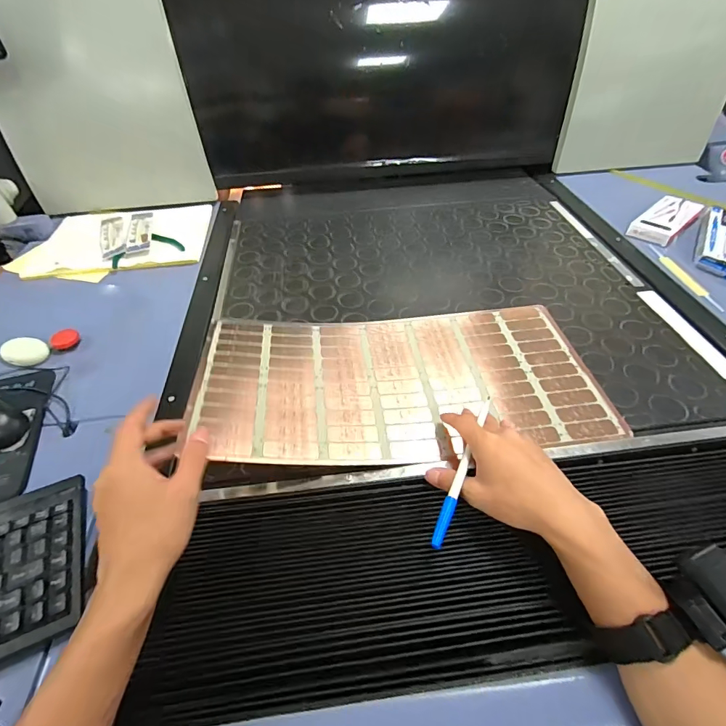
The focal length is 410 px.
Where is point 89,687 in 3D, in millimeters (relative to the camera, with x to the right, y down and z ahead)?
(-174, 206, 261)

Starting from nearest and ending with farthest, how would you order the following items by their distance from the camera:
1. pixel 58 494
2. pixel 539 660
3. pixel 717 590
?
pixel 717 590, pixel 539 660, pixel 58 494

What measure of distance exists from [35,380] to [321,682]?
1.727 feet

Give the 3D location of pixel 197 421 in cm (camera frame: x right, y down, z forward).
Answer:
(-17.6, 6.2, 43.3)

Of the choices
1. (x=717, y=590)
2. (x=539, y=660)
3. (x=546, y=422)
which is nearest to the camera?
(x=717, y=590)

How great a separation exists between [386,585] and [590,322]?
47.2 cm

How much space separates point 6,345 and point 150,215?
41.9cm

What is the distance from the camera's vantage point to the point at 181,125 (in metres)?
1.155

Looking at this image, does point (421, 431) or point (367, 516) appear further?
point (421, 431)

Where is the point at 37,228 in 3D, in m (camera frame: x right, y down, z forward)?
(-0.695, -0.287, 0.873)

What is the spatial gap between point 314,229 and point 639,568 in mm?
748

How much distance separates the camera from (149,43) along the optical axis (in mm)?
1002

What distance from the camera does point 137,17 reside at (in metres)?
0.957

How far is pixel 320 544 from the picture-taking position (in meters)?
0.408

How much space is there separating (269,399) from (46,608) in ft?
0.868

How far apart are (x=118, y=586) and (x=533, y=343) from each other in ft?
1.783

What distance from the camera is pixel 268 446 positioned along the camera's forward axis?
43.1 cm

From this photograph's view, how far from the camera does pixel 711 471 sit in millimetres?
450

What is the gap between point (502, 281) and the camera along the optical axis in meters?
0.683

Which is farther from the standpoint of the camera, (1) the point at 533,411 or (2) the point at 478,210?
(2) the point at 478,210

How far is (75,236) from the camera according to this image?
0.851 metres

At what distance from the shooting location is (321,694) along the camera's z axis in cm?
35.2

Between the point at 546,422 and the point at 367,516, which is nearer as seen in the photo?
the point at 367,516
